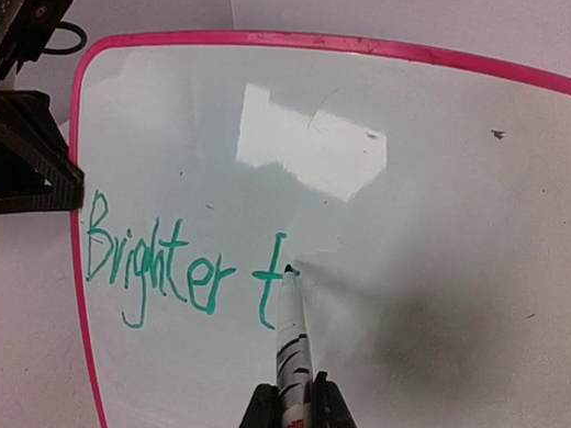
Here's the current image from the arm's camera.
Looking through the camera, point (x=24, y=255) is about 38.9 cm away.
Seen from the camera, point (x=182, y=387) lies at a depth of 18.0 cm.
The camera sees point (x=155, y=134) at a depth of 15.0 cm.
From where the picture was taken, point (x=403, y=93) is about 11.6 cm away.
